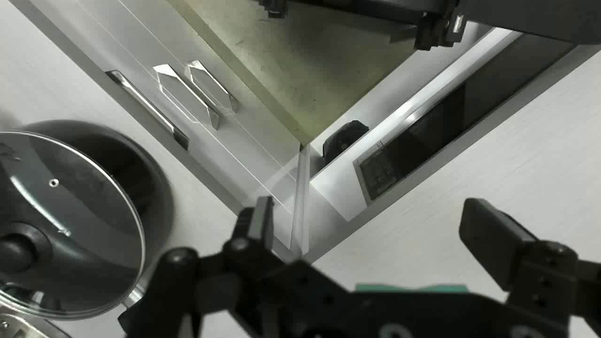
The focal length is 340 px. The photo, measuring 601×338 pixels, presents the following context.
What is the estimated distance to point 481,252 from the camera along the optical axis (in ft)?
0.475

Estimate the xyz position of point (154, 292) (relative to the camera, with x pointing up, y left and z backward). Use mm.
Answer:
(-33, 40, -93)

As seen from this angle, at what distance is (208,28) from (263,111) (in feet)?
1.196

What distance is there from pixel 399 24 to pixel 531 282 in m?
1.245

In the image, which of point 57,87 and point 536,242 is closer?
point 536,242

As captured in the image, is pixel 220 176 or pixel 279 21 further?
pixel 279 21

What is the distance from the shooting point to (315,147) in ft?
4.203

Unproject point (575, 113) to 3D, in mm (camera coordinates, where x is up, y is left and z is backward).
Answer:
(71, -338, -427)

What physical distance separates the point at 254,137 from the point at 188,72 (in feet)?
0.726

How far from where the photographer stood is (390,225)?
1.616 ft

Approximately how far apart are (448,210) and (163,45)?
699mm

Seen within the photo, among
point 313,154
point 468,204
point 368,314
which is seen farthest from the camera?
point 313,154

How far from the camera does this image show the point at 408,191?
476 millimetres

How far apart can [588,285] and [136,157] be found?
0.444 m

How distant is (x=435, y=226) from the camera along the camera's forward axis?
19.24 inches

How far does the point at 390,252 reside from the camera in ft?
1.665

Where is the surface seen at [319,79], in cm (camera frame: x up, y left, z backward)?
(33.4, -6.2, -126.3)

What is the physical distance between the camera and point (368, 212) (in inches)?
19.96

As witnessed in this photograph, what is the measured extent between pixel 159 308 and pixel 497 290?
55.6 centimetres

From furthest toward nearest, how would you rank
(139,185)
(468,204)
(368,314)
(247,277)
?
(139,185)
(468,204)
(247,277)
(368,314)

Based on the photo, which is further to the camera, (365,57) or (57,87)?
(365,57)

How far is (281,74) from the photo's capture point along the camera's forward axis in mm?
1263

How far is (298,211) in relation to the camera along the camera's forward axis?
0.732 meters
